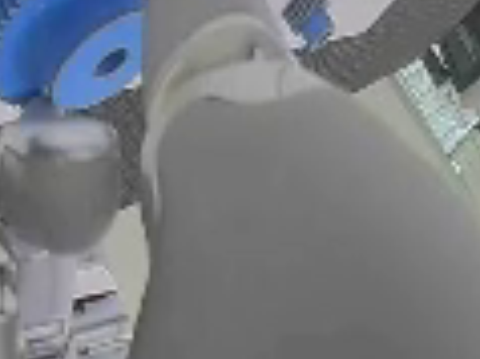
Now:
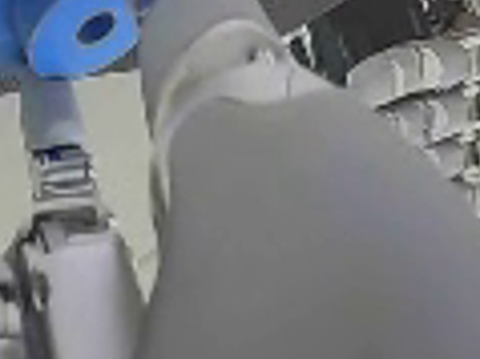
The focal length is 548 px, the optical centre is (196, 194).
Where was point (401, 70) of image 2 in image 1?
out of view
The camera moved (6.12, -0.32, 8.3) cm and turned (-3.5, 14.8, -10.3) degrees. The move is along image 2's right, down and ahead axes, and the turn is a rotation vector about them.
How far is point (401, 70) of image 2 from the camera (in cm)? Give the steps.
In image 1: out of view, so can't triangulate
Estimated depth: about 23.6 cm
